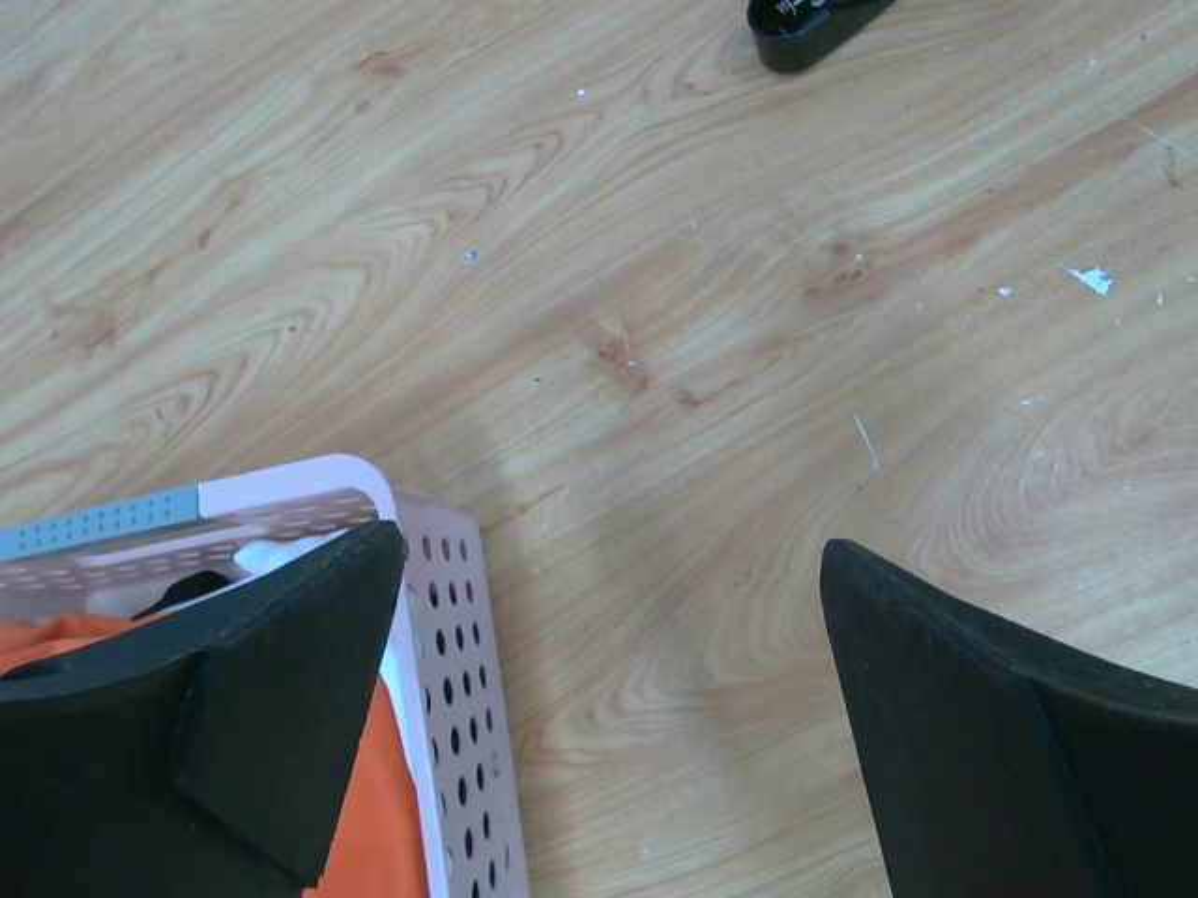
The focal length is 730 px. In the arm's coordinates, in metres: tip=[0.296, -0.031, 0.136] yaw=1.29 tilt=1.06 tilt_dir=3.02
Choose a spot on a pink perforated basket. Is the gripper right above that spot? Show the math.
Pink perforated basket: at (105, 560)
Where the gripper would land: (697, 563)
Error right in the image ≈ -0.202 m
Error up in the image ≈ -0.005 m
Image right, in the arm's axes = (cos(yaw), sin(yaw)) = (cos(1.29), sin(1.29)) = (0.277, 0.961)
Image up, in the arm's axes = (-sin(yaw), cos(yaw)) = (-0.961, 0.277)
Move = error right · image right + error up · image up = -0.202 · (0.277, 0.961) + (-0.005) · (-0.961, 0.277) = (-0.051, -0.196) m
Target = tip + move = (0.296, -0.031) + (-0.051, -0.196) = (0.245, -0.227) m
Distance to move = √((-0.051)² + (-0.196)²) = 0.203 m
Lined up (within 0.02 m)? 0.203 ≥ 0.02, so no
